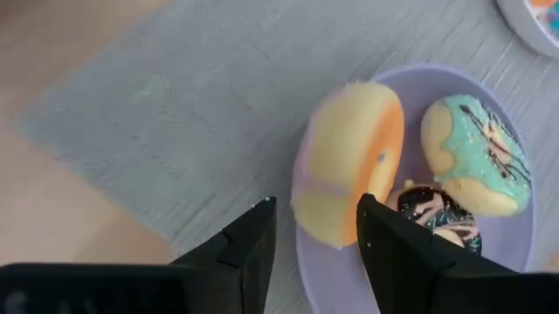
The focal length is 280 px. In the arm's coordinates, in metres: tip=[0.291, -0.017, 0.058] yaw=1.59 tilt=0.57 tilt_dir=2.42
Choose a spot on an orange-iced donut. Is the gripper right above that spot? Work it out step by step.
Orange-iced donut: at (349, 170)
Spot straight below the gripper: (292, 205)
Offset right in the image ≈ 0.018 m
Offset up in the image ≈ 0.015 m
Image right, in the arm's axes = (cos(yaw), sin(yaw)) = (cos(1.59), sin(1.59)) = (-0.019, 1.000)
Image up, in the arm's axes = (-sin(yaw), cos(yaw)) = (-1.000, -0.019)
Move = offset right * image right + offset up * image up = 0.018 * (-0.019, 1.000) + 0.015 * (-1.000, -0.019) = (-0.015, 0.018) m
Target = tip + move = (0.291, -0.017) + (-0.015, 0.018) = (0.276, 0.001) m
Length of the move = sqrt((-0.015)^2 + 0.018^2) = 0.023 m
Lined up (within 0.02 m)? 0.023 >= 0.02, so no
